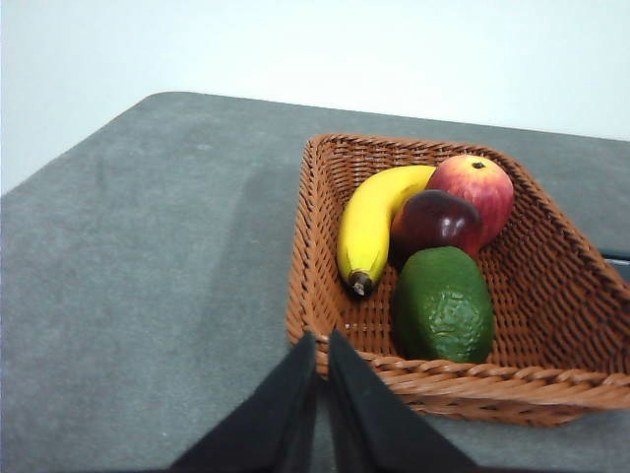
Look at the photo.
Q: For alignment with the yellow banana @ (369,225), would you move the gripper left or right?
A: right
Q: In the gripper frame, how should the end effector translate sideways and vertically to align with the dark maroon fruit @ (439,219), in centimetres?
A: 7.8 right, 2.3 down
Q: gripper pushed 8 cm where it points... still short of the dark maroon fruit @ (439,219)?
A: Yes
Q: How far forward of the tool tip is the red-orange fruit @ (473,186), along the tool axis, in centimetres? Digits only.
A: 22.3
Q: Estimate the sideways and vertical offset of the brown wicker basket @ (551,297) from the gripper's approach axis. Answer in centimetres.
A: 15.0 right, 7.0 down
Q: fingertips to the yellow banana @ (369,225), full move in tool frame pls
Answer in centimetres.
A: 3.3 right, 3.2 down, 19.5 forward
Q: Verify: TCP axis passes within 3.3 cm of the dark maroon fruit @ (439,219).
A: No
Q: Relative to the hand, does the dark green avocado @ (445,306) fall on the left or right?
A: right
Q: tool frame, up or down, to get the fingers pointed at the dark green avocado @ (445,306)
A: down
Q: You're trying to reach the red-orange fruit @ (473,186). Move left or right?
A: right
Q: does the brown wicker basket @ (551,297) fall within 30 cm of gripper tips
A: Yes
